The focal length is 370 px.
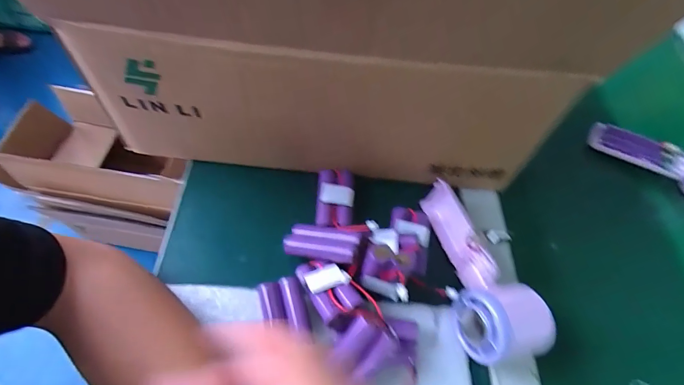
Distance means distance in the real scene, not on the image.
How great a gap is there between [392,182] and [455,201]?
0.222 feet

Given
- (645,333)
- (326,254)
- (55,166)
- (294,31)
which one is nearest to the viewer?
(294,31)

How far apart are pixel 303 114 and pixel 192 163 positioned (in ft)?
0.542

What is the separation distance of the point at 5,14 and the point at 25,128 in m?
0.891

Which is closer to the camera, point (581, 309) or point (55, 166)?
point (581, 309)

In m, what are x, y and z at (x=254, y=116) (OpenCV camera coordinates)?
(-0.072, -0.062, 0.299)

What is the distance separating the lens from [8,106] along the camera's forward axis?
121.3 cm

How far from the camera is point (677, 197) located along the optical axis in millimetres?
471

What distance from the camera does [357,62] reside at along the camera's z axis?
261mm

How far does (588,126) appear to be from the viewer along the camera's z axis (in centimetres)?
48.6

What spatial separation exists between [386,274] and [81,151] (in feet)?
3.398

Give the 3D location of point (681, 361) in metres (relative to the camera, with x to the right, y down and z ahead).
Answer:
(0.420, 0.209, 0.458)

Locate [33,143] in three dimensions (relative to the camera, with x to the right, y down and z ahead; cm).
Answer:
(-76.9, -12.1, 89.4)

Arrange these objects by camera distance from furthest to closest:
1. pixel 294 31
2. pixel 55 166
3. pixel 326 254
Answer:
1. pixel 55 166
2. pixel 326 254
3. pixel 294 31

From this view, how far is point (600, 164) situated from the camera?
1.629ft

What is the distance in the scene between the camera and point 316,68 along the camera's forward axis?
0.858 ft

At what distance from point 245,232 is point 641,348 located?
0.536 m

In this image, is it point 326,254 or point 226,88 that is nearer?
point 226,88

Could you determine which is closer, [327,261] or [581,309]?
[327,261]

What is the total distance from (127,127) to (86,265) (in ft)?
0.477

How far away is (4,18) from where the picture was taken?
1.393m

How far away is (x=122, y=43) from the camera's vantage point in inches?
10.38

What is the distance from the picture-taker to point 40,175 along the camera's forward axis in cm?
75.8
